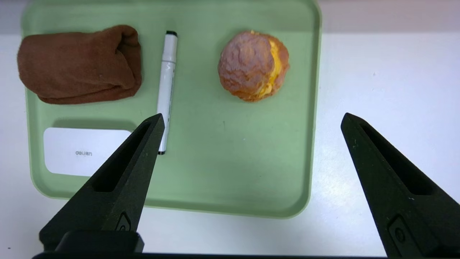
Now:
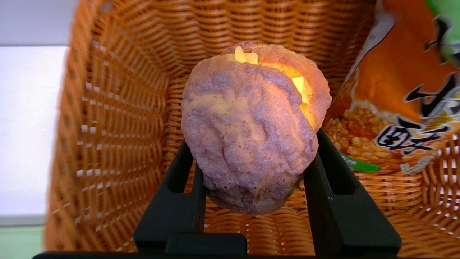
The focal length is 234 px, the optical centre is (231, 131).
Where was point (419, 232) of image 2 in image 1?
out of view
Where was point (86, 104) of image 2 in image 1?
out of view
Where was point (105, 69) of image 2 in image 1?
out of view
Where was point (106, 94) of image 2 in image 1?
out of view
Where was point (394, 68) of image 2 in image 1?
out of view
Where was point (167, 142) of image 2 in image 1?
out of view
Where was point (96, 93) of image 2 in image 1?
out of view
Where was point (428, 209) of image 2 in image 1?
out of view
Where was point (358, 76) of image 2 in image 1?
out of view
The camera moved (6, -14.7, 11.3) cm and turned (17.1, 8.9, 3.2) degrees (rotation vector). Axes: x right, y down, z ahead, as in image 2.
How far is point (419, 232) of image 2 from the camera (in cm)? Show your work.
Match in image 1: out of view, so can't triangulate
Depth: about 16.3 cm
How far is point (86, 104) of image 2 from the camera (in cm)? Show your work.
Match in image 1: out of view, so can't triangulate
Depth: about 13.5 cm
